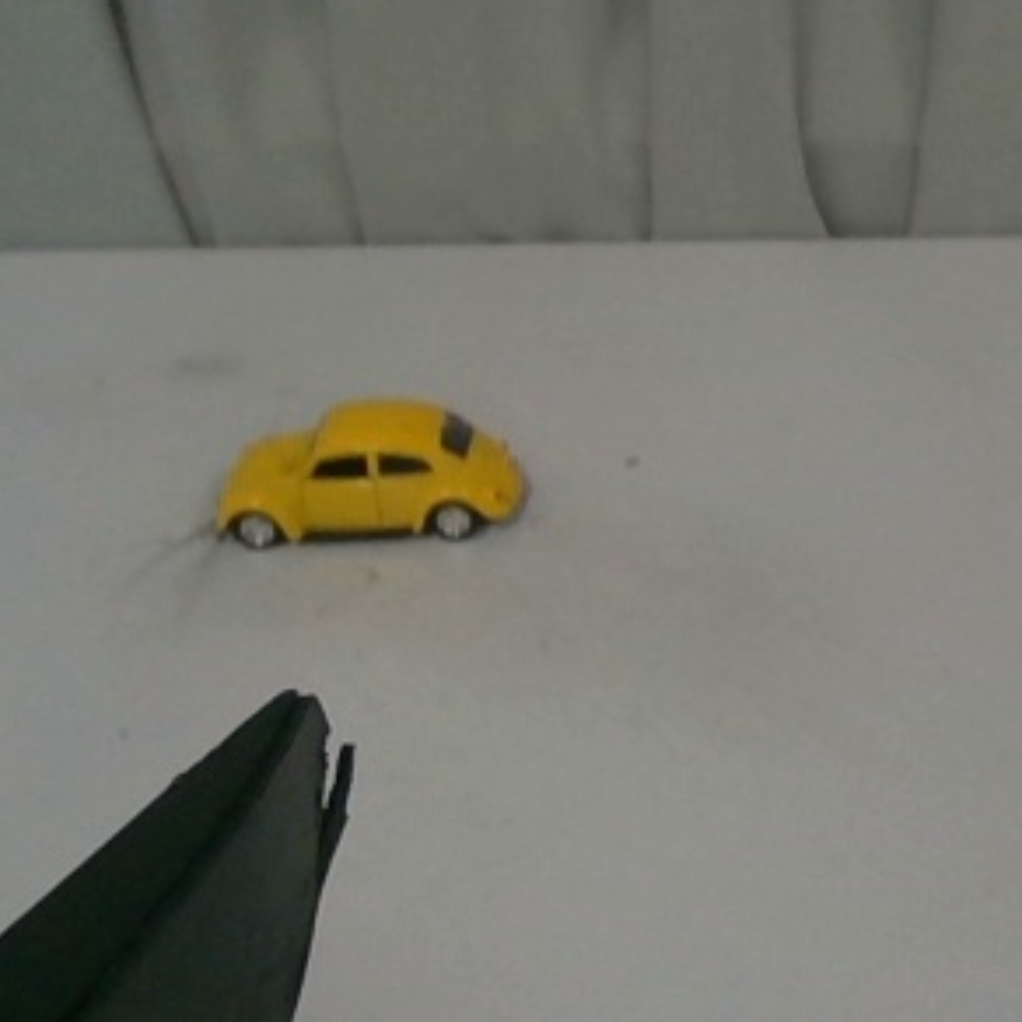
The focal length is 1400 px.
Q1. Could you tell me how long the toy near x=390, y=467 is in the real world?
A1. approx. 104 mm

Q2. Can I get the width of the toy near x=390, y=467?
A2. approx. 48 mm

